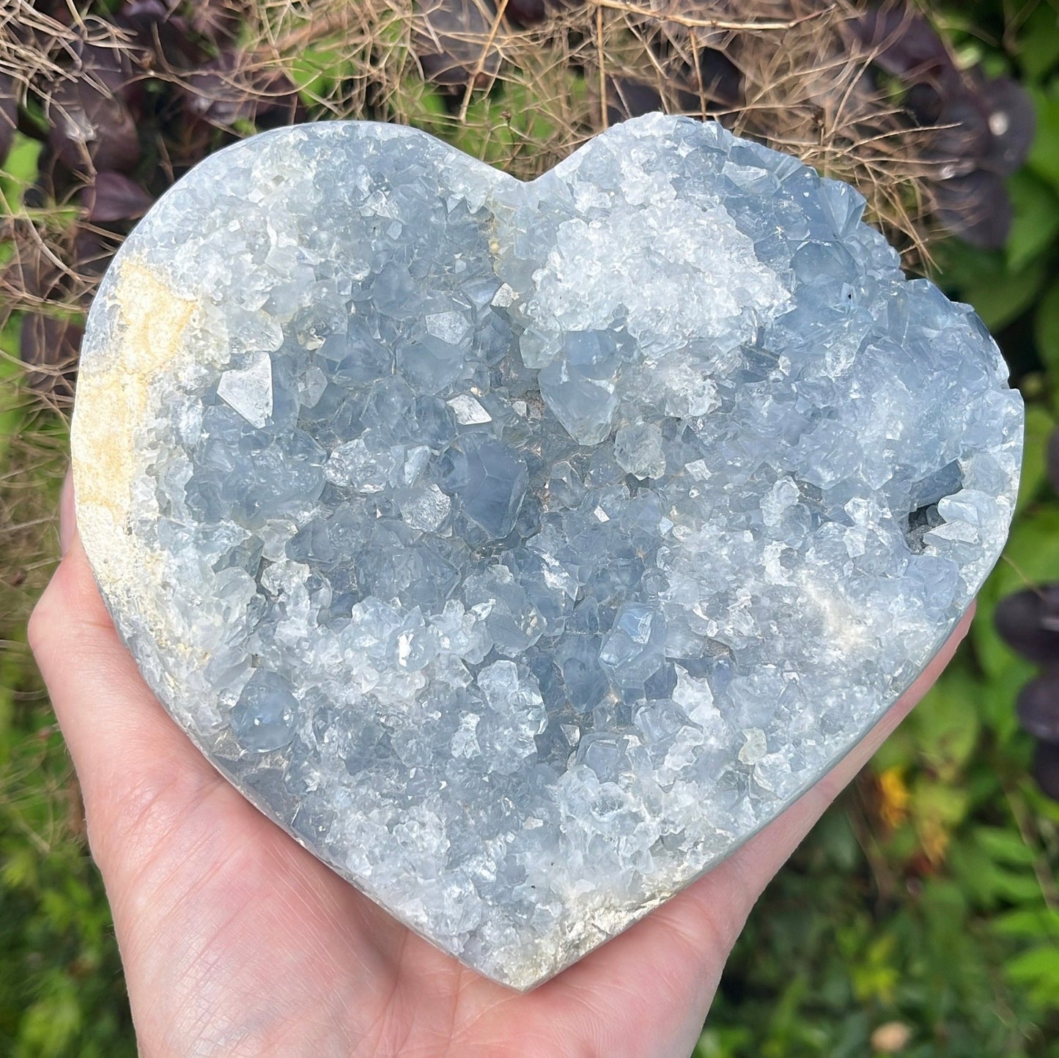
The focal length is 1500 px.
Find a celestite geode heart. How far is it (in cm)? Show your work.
Pixel: (530, 502)
Opposite edges: (80, 483), (1001, 527)
Apparent span = sqrt((1001 - 80)^2 + (527 - 483)^2) = 922 px
Real span ≈ 13.8 cm
Depth = focal length * real span / apparent span = 1500 * 13.8 / 922 = 22.5 cm
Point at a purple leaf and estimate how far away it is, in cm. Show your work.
Pixel: (95, 113)
Opposite edges: (93, 168), (97, 47)
Apparent span = sqrt((97 - 93)^2 + (168 - 47)^2) = 121 px
Real span ≈ 2.2 cm
Depth = focal length * real span / apparent span = 1500 * 2.2 / 121 = 27.3 cm
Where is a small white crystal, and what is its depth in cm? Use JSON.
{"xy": [249, 390], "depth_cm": 21.9}
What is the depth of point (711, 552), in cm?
22.6
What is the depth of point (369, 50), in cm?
28.6
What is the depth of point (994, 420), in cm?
23.0
